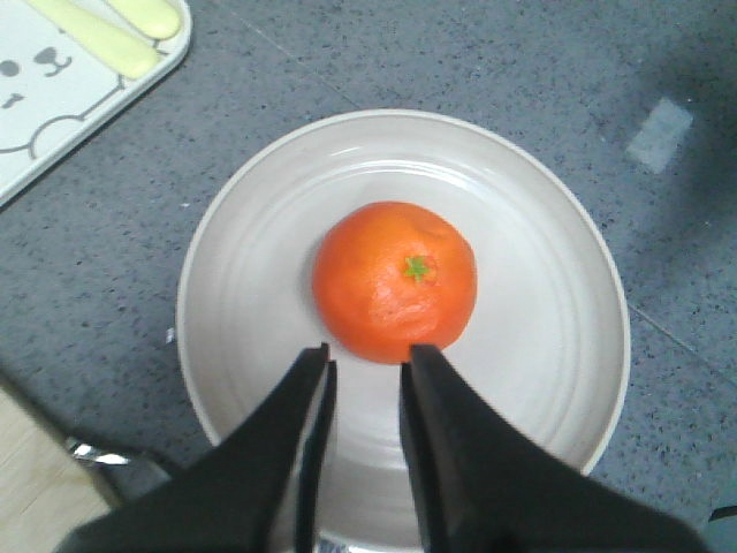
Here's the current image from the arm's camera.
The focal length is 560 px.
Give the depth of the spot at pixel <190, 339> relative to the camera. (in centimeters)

24.9 centimetres

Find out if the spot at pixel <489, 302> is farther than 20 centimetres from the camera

yes

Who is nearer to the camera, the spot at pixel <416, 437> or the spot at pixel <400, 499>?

the spot at pixel <416, 437>

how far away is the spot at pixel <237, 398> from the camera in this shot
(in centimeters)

25.0 centimetres

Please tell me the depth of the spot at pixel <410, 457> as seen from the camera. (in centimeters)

10.7 centimetres

